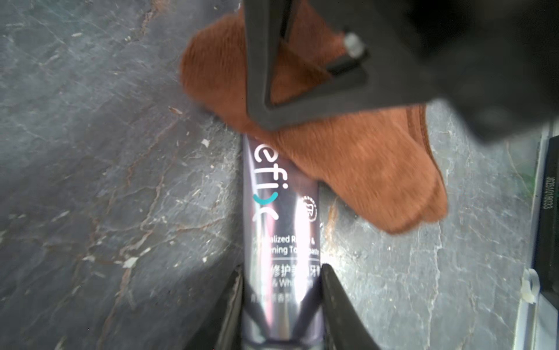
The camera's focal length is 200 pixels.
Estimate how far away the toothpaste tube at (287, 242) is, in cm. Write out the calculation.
Actual size ≈ 3.5 cm
Opposite edges: (243, 242), (319, 242)
Apparent size = 319 - 243 = 76 px
Depth = focal length * actual size / apparent size = 200 * 3.5 / 76 = 9.2 cm
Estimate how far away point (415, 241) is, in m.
0.14
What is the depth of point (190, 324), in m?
0.09
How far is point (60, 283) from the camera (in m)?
0.08
